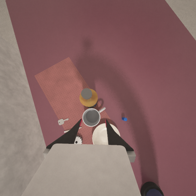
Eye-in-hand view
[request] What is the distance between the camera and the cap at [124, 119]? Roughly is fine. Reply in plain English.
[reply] It's 35 centimetres away.
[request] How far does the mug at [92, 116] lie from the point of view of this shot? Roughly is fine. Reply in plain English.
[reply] It's about 37 centimetres away.
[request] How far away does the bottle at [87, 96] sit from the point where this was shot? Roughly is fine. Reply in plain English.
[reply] The depth is 21 centimetres.
